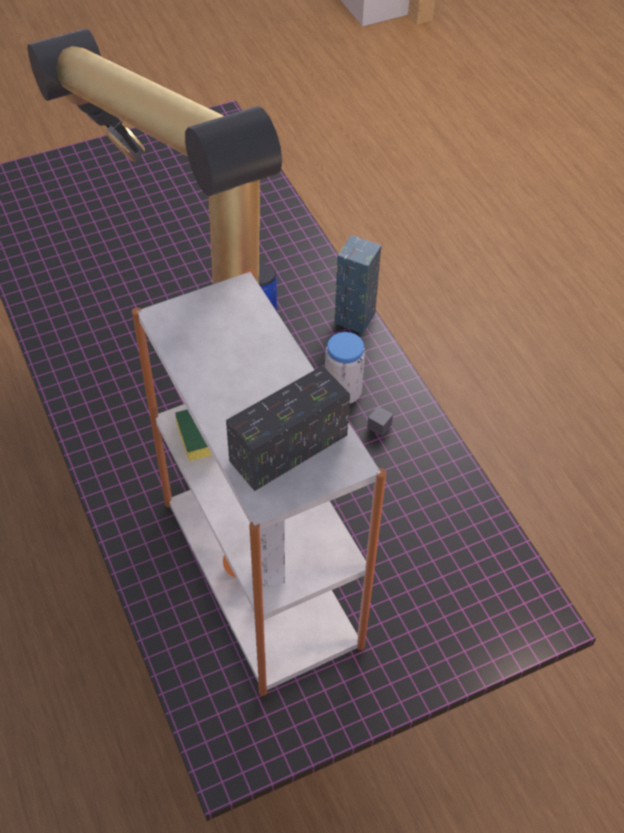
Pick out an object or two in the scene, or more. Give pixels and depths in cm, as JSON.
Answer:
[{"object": "cube", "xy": [379, 420], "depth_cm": 220.8}, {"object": "can", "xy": [124, 145], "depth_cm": 222.1}]

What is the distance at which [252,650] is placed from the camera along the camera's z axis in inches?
75.63

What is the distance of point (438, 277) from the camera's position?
3399 mm

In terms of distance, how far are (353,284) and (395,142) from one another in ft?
5.442

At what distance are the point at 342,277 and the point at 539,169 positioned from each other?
5.538ft

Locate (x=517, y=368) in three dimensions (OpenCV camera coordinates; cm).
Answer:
(60.2, -14.0, 318.0)

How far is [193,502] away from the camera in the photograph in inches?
82.92

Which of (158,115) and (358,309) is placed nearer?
(158,115)

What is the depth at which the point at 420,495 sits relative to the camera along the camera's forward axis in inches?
84.42

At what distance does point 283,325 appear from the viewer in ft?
5.473

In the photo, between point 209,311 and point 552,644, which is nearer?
point 209,311

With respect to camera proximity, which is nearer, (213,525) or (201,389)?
(201,389)

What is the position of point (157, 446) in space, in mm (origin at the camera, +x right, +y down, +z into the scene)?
(-280, 54, 1957)

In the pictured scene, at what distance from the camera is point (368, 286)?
2.294 meters

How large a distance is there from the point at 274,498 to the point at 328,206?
226.5 centimetres

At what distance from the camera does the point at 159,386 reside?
90.57 inches

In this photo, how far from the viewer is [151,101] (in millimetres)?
1733

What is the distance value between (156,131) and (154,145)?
1.094 m
